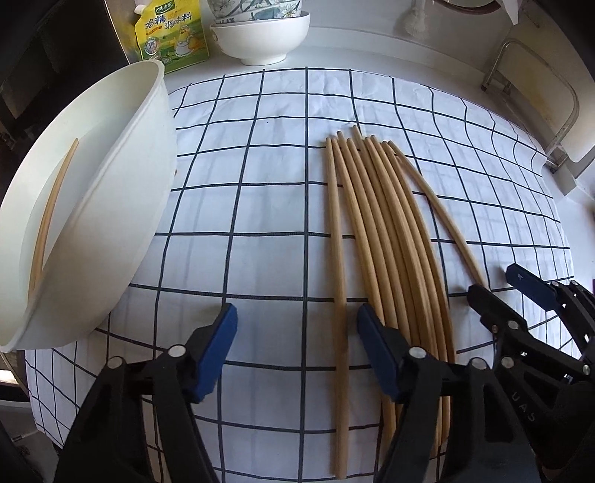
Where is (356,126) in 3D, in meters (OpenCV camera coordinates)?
(0.051, -0.105, 0.172)

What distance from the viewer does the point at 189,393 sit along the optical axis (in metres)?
0.06

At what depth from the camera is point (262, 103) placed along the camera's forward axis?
18.6cm

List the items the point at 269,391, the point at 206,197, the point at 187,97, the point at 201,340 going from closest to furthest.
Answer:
the point at 201,340 → the point at 269,391 → the point at 206,197 → the point at 187,97

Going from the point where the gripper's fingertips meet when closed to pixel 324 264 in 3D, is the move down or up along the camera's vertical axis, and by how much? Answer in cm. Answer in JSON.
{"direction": "up", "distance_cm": 2.6}

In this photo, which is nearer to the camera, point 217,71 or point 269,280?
point 269,280

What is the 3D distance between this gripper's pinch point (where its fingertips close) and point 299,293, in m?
0.01

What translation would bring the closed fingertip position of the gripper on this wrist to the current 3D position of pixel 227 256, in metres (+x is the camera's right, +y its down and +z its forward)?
(-0.042, -0.030, 0.003)

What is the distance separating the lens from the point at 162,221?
0.14m

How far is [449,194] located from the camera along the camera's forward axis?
0.15 metres

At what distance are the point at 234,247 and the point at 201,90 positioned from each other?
7.86 inches

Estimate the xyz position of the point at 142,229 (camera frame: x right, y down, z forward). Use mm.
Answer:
(-92, -12, 113)

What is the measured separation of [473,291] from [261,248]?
14.1 cm

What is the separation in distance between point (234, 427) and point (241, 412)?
0.01 meters

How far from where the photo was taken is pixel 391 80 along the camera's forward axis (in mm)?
178

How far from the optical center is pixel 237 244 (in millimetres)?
136

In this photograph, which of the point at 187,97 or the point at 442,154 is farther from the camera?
the point at 187,97

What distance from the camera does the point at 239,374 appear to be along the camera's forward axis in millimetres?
108

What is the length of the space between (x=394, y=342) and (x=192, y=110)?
261 millimetres

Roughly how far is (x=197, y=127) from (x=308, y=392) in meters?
0.23

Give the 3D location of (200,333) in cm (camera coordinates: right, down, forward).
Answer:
(-4.1, 3.6, 8.6)

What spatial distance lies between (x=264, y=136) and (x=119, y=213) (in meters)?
0.13

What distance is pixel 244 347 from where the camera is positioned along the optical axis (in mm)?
114

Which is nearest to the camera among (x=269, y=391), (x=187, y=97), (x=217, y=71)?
(x=269, y=391)

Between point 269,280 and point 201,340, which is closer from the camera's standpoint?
point 201,340

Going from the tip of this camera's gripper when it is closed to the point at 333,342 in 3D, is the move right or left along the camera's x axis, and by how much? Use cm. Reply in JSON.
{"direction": "right", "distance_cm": 2.0}

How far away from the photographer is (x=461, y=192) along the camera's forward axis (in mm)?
153
